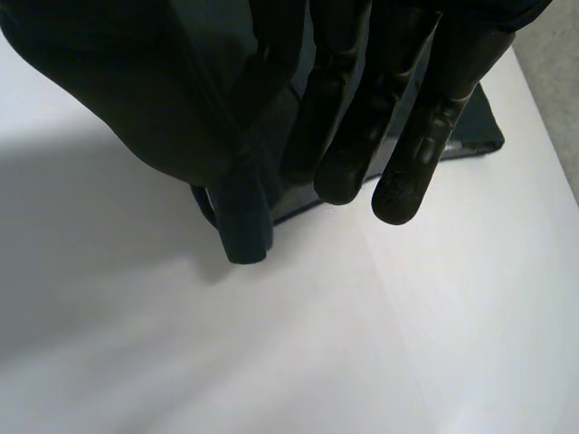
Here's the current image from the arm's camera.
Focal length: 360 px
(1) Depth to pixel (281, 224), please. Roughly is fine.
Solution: Around 21 centimetres.
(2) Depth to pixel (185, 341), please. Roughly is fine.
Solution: Around 16 centimetres.
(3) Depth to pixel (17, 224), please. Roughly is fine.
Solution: Around 13 centimetres.
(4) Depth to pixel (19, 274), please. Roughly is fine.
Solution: Around 13 centimetres.
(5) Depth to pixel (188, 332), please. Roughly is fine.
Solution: Around 16 centimetres.
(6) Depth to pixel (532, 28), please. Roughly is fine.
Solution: Around 58 centimetres.
